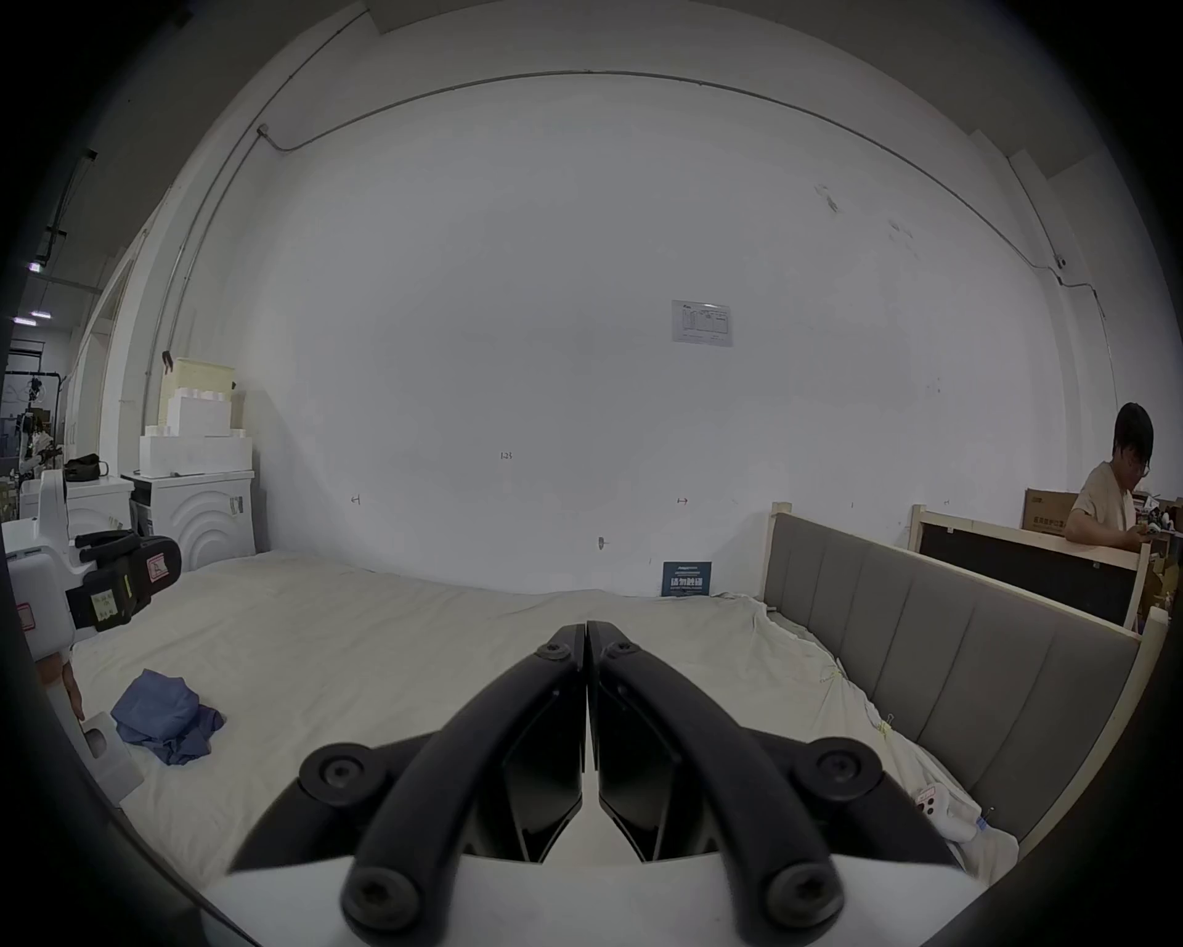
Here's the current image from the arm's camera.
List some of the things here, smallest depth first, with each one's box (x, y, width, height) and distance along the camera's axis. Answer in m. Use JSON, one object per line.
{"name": "white paper notice", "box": [672, 300, 61, 47], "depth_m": 1.146}
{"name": "dark blue sign", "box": [661, 562, 51, 35], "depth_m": 1.184}

